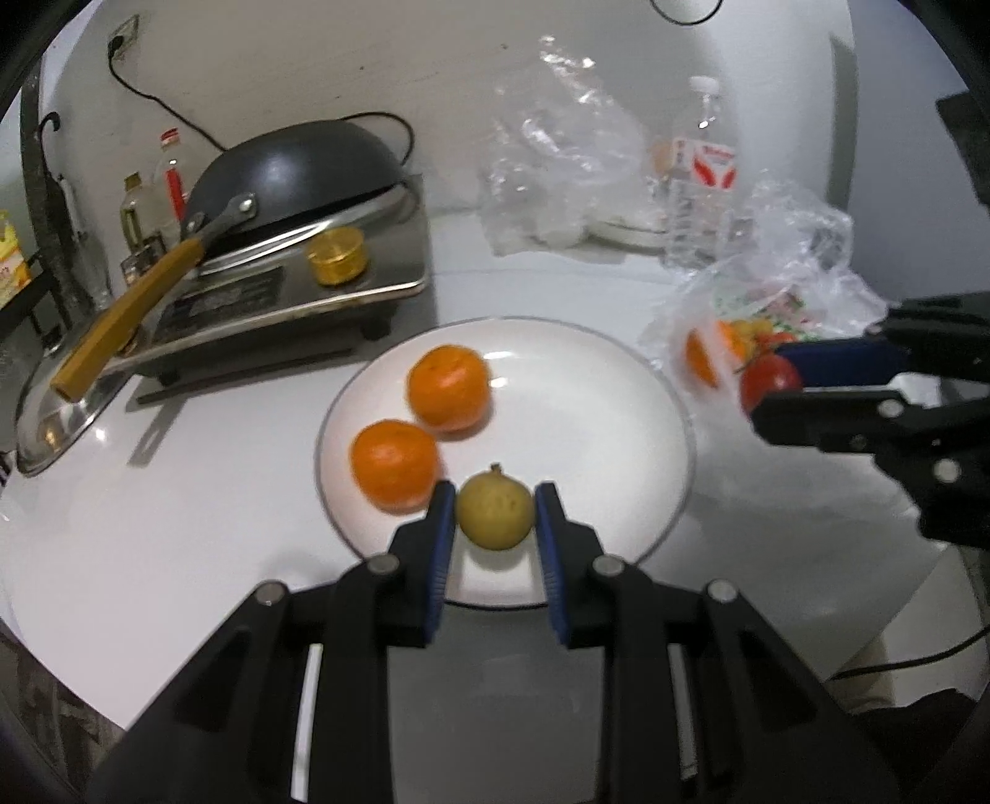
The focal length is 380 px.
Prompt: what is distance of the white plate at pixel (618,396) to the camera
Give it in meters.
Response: It's roughly 0.204 meters from the lens.

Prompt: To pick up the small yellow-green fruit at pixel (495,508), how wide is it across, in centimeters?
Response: Approximately 2.5 centimeters.

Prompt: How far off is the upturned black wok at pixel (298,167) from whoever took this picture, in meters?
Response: It's 0.286 meters away.

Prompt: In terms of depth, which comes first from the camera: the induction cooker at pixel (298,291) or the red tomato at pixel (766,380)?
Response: The red tomato is closest.

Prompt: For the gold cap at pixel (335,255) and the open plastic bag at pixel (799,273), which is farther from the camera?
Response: Farther: the open plastic bag

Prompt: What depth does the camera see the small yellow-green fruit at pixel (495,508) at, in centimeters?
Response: 10.7 centimeters from the camera.

